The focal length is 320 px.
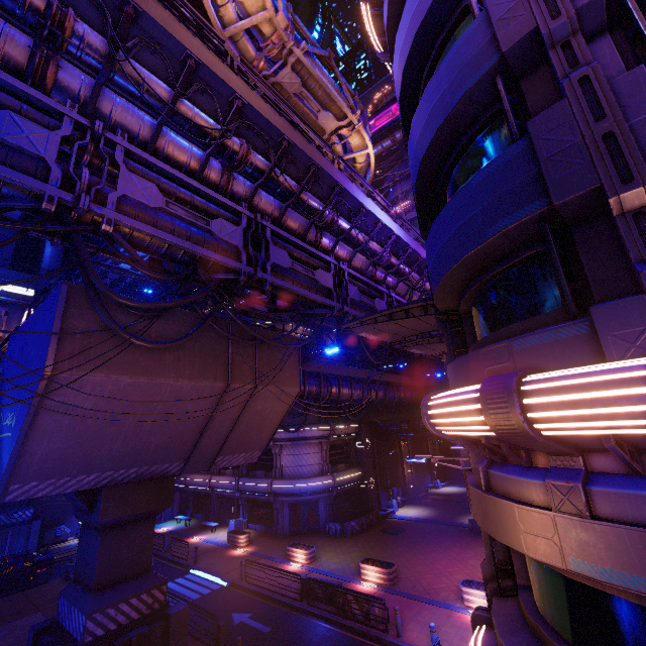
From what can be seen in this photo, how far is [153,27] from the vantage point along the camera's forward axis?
7.88m

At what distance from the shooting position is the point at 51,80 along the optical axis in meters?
7.61

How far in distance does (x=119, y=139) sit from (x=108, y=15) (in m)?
2.55

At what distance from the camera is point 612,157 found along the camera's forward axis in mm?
4086

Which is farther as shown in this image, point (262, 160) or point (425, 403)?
point (262, 160)

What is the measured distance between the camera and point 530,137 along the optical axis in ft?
15.8

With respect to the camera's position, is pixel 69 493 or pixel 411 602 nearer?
pixel 69 493

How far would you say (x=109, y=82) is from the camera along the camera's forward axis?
26.8ft

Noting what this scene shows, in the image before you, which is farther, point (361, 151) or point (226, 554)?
point (226, 554)

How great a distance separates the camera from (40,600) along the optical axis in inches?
782

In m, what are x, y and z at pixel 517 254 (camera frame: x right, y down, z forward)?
(3.30, -1.16, 5.49)

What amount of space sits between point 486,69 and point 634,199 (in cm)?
366

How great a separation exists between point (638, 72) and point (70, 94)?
36.7ft

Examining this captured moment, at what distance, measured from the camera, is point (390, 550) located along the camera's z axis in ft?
78.2

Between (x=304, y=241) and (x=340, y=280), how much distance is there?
2.81m

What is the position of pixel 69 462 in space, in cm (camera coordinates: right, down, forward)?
(-826, 455, 1051)

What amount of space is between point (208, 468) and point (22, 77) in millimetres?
14644

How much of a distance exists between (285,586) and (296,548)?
147 inches

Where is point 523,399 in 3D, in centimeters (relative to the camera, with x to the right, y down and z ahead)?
(248, 94, 399)

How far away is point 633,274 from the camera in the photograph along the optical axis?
163 inches

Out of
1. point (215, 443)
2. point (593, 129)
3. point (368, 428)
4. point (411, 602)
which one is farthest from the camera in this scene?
point (368, 428)

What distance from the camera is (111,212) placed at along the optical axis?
25.2ft

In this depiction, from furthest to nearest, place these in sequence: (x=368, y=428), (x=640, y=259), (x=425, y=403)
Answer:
1. (x=368, y=428)
2. (x=425, y=403)
3. (x=640, y=259)
